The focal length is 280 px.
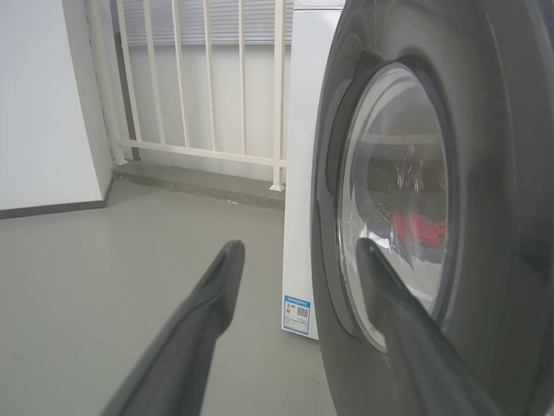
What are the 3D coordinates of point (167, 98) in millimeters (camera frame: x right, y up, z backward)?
(-618, 616, -1662)

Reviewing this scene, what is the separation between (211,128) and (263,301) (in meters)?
1.101

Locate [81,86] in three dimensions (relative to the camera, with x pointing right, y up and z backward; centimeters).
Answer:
(-94.2, 58.6, -142.5)

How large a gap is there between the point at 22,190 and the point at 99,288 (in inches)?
35.64

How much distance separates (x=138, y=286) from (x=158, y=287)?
0.225 feet

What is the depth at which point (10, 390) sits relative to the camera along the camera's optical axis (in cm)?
59.6

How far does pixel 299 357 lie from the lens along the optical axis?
2.256 ft

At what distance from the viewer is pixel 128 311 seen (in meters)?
0.837

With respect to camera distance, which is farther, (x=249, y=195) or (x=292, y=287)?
(x=249, y=195)

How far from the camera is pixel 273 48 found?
1391 mm

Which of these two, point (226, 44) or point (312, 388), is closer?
point (312, 388)

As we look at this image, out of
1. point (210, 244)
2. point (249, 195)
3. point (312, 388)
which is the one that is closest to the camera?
point (312, 388)

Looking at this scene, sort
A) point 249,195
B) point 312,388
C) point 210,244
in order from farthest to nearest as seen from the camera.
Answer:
point 249,195 > point 210,244 > point 312,388

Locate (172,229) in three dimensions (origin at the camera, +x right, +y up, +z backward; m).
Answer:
(-0.490, -0.106, -1.362)

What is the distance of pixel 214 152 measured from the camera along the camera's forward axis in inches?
64.41

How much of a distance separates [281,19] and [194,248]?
1.086 m

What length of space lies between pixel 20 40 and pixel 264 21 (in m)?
1.062

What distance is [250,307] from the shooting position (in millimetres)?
860

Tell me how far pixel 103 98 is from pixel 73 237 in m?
0.888

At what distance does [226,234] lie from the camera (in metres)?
1.321

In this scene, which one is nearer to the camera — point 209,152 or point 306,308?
point 306,308

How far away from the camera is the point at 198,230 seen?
4.440ft

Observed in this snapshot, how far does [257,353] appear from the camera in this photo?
2.294 ft
